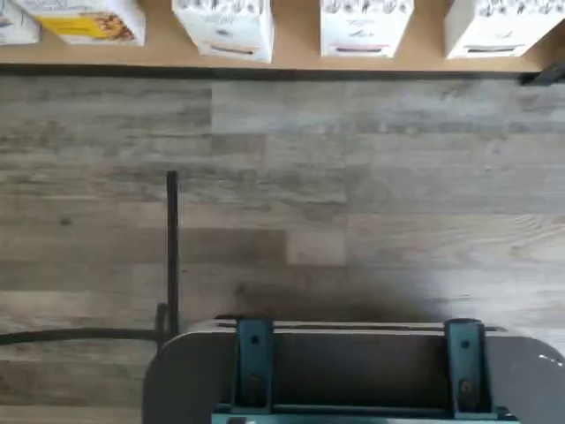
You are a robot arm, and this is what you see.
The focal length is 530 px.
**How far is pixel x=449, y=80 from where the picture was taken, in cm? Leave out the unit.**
94.6

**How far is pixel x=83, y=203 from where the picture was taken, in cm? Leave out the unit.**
97.6

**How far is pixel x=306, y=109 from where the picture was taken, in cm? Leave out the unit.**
96.0

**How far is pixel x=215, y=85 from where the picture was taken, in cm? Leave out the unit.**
97.1

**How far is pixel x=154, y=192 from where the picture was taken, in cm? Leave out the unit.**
96.9

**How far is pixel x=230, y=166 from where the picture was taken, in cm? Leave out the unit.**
96.3

